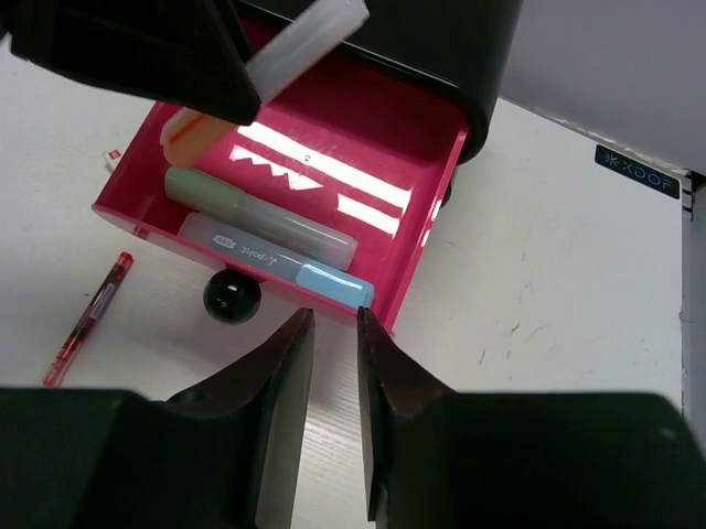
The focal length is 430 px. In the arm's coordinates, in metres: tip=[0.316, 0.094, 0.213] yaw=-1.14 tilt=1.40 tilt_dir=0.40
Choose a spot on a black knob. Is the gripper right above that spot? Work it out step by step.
Black knob: at (232, 292)
Spot straight below the gripper: (299, 420)
Gap right in the picture ≈ -0.046 m
Gap up in the picture ≈ 0.042 m
Picture right, in the arm's axes = (cos(yaw), sin(yaw)) = (cos(-1.14), sin(-1.14)) = (0.418, -0.909)
Picture up, in the arm's axes = (-sin(yaw), cos(yaw)) = (0.909, 0.418)
Move = gap right × picture right + gap up × picture up = -0.046 × (0.418, -0.909) + 0.042 × (0.909, 0.418) = (0.019, 0.059) m
Target = tip + move = (0.316, 0.094) + (0.019, 0.059) = (0.335, 0.153) m
Distance to move = √(0.019² + 0.059²) = 0.062 m
Lined up (within 0.02 m)? 0.062 ≥ 0.02, so no
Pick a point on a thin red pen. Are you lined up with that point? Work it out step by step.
Thin red pen: at (102, 300)
Spot straight below the gripper: (299, 420)
Gap right in the picture ≈ -0.157 m
Gap up in the picture ≈ 0.081 m
Picture right, in the arm's axes = (cos(yaw), sin(yaw)) = (cos(-1.14), sin(-1.14)) = (0.418, -0.909)
Picture up, in the arm's axes = (-sin(yaw), cos(yaw)) = (0.909, 0.418)
Move = gap right × picture right + gap up × picture up = -0.157 × (0.418, -0.909) + 0.081 × (0.909, 0.418) = (0.008, 0.177) m
Target = tip + move = (0.316, 0.094) + (0.008, 0.177) = (0.324, 0.271) m
Distance to move = √(0.008² + 0.177²) = 0.177 m
Lined up (within 0.02 m)? 0.177 ≥ 0.02, so no
